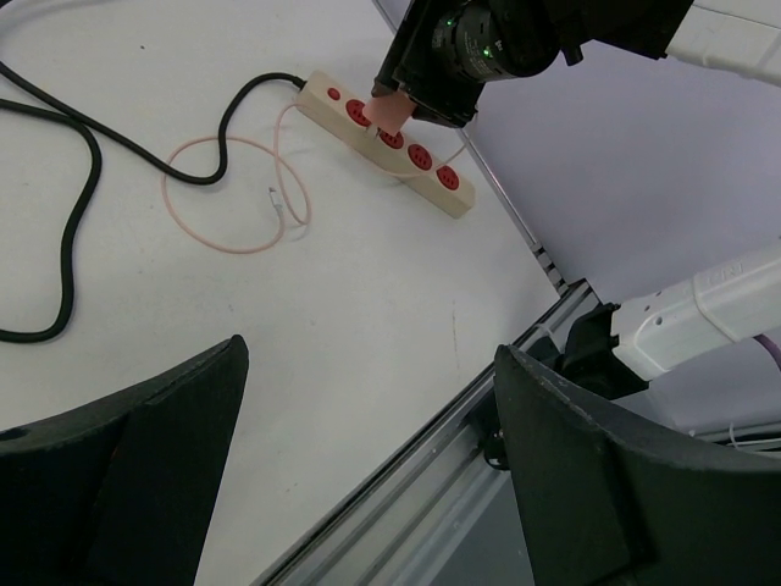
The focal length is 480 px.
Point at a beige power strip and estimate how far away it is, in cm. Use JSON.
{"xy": [326, 103], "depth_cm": 52.1}
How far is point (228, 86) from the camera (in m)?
0.487
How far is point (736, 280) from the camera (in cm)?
36.2
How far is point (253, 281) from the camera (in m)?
0.413
